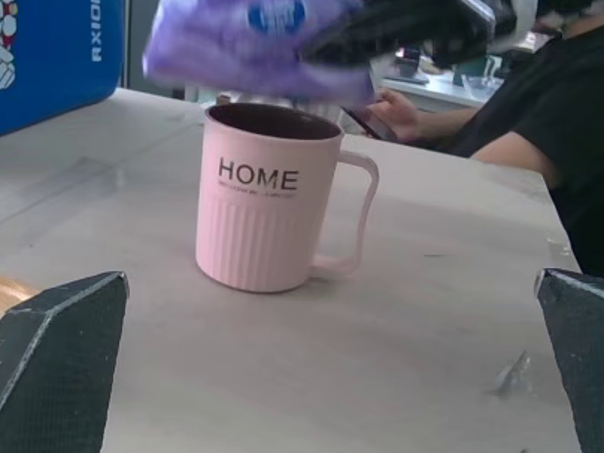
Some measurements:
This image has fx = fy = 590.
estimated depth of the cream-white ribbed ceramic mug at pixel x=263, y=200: 31.8 cm
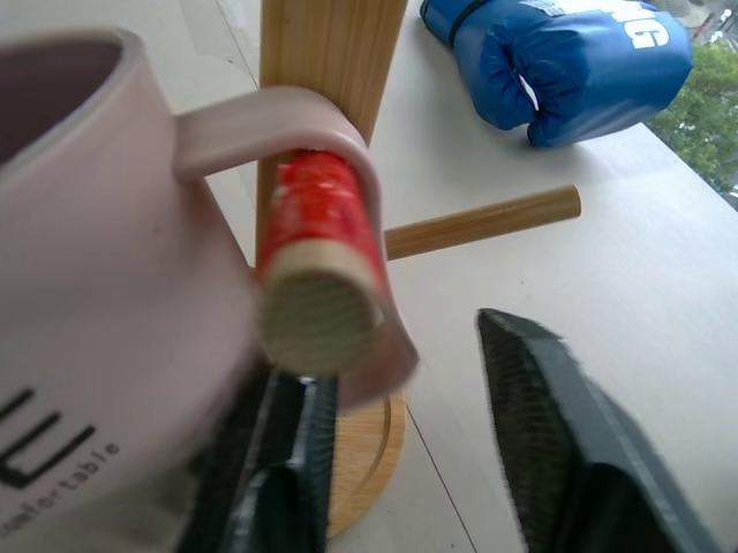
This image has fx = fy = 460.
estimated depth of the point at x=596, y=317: 28.9 cm
